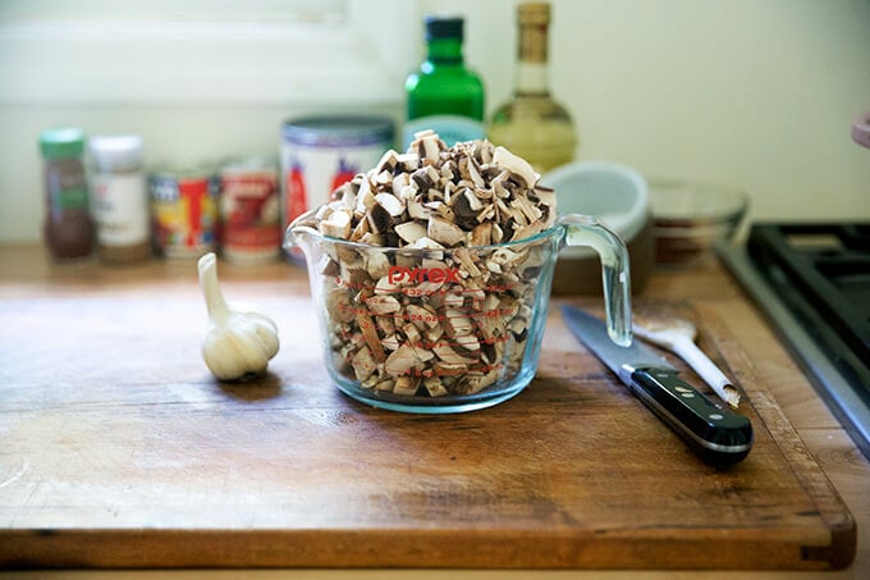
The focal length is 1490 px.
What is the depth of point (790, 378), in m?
1.08
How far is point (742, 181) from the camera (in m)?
1.34
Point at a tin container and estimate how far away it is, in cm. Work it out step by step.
Location: (326, 156)
Edge pixels: (282, 191), (385, 117)
Size in the image = sqrt((385 - 282)^2 + (191 - 117)^2) = 127 px
Actual size ≈ 10.7 cm
Depth = focal length * actual size / size in the image = 1490 * 10.7 / 127 = 125.5 cm
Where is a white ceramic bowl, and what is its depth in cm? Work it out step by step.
Location: (612, 210)
Edge pixels: (599, 292), (601, 161)
Size in the image = sqrt((601 - 599)^2 + (292 - 161)^2) = 131 px
Actual size ≈ 10.6 cm
Depth = focal length * actual size / size in the image = 1490 * 10.6 / 131 = 120.6 cm
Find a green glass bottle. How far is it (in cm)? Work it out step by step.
Location: (444, 87)
Edge pixels: (443, 17), (448, 144)
Size in the image = sqrt((448 - 443)^2 + (144 - 17)^2) = 127 px
Actual size ≈ 10.5 cm
Depth = focal length * actual size / size in the image = 1490 * 10.5 / 127 = 123.2 cm
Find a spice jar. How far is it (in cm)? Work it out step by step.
Location: (65, 195)
Edge pixels: (60, 128), (72, 259)
Size in the image = sqrt((72 - 60)^2 + (259 - 128)^2) = 132 px
Actual size ≈ 11.1 cm
Depth = focal length * actual size / size in the image = 1490 * 11.1 / 132 = 125.3 cm
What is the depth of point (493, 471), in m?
0.94
